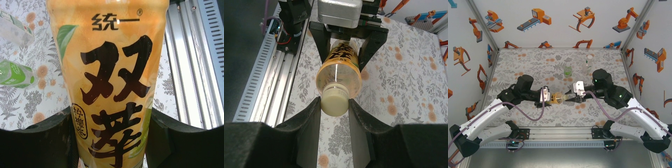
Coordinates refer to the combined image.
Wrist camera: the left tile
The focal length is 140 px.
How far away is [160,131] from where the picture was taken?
78 millimetres

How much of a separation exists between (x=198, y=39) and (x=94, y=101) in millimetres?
364

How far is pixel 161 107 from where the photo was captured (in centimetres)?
32.5

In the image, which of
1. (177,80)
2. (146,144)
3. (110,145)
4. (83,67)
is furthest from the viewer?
(177,80)

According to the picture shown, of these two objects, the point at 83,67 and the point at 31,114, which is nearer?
the point at 83,67

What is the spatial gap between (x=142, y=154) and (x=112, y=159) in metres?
0.027

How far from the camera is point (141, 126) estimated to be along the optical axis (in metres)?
0.084

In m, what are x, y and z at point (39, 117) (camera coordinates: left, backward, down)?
(0.210, -0.402, 0.099)

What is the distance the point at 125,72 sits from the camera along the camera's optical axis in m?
0.061

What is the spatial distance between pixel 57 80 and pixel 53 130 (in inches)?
14.35

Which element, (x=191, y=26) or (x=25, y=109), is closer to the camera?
(x=191, y=26)

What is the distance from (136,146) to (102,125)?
0.103 feet

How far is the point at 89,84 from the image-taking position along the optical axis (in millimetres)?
64

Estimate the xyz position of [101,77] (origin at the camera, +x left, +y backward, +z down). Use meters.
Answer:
(0.004, -0.062, -0.003)

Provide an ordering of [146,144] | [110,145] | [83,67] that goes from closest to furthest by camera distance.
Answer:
[83,67] → [110,145] → [146,144]

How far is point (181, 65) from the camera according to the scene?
0.330m

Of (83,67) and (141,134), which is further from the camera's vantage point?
(141,134)

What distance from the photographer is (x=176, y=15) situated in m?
0.355

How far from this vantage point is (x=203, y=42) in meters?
0.327

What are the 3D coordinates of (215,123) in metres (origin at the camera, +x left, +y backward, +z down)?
(-0.226, -0.293, 0.084)

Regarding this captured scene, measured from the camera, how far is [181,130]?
0.229 feet

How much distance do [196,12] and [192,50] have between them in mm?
99

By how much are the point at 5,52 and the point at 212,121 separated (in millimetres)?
656
